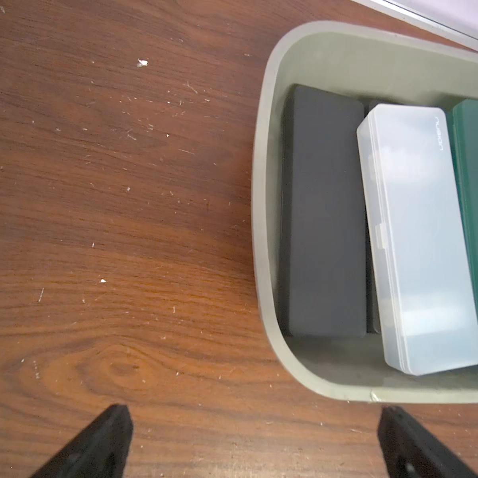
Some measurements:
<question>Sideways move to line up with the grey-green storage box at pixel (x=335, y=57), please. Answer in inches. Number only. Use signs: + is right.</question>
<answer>3</answer>
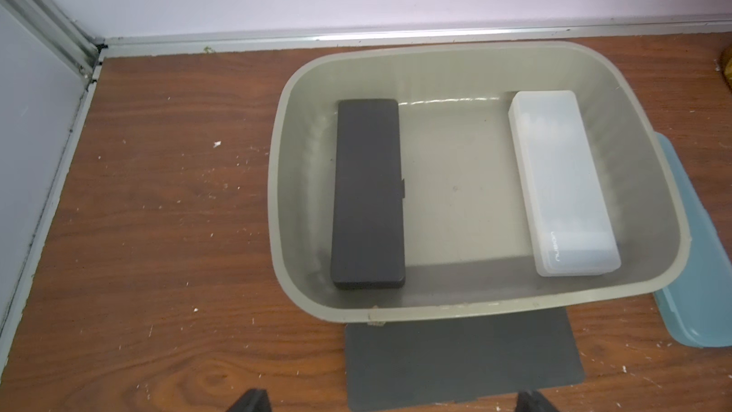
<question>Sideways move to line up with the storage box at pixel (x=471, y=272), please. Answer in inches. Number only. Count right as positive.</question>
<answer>3</answer>
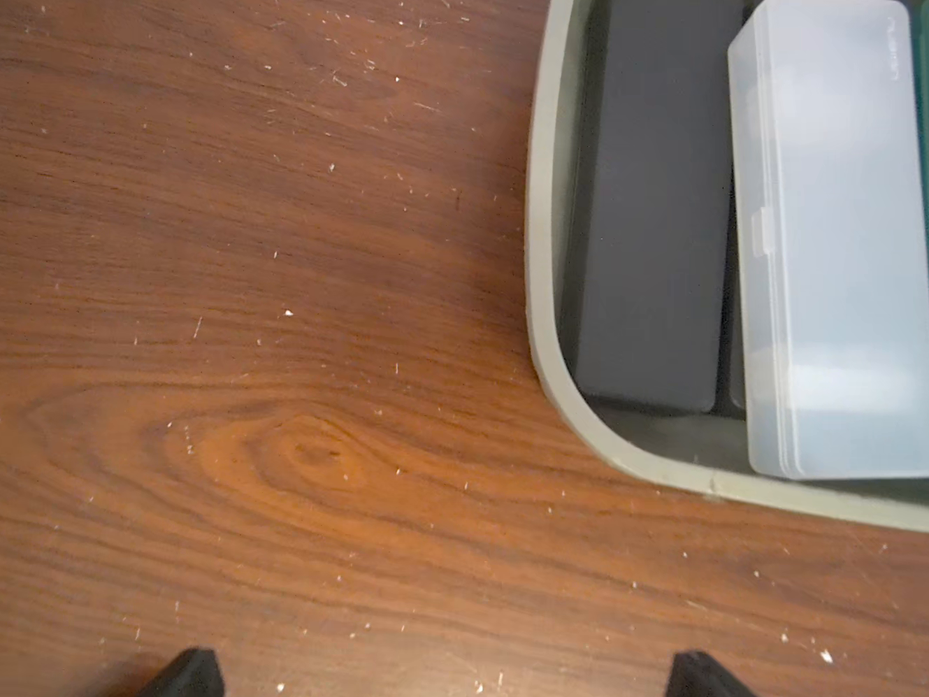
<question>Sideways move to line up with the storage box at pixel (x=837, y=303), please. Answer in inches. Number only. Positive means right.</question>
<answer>7</answer>
